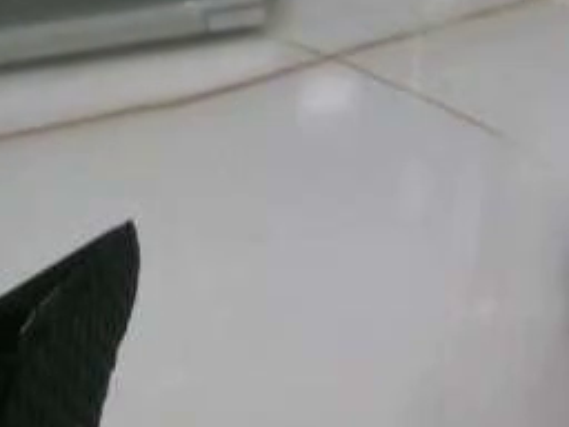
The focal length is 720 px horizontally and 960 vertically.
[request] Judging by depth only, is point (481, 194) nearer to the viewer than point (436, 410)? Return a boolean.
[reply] false
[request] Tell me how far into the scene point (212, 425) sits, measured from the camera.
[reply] Estimated at 23.5 cm.
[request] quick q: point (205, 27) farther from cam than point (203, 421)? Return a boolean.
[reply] true
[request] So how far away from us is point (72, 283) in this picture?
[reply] I'd say 10.4 cm.
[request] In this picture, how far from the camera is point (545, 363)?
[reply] Roughly 22.0 cm.
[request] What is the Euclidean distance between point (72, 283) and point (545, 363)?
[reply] About 16.4 cm, straight-line.
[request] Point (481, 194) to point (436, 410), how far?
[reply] That's roughly 8.8 cm.
